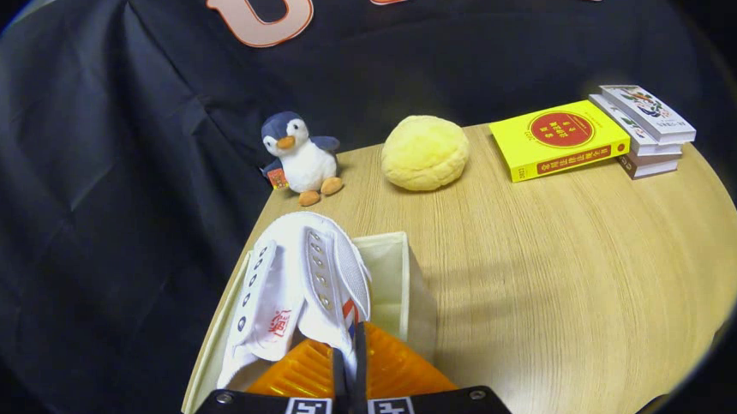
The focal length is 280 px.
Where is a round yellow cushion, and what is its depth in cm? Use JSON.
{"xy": [425, 153], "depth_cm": 43.9}
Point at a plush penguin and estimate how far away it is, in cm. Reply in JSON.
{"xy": [302, 157], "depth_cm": 56.8}
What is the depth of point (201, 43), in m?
0.632
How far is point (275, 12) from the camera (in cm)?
54.0
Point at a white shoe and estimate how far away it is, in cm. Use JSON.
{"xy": [298, 288], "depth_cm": 13.6}
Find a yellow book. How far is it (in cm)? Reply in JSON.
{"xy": [559, 138], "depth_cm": 38.8}
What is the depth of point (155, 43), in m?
0.600
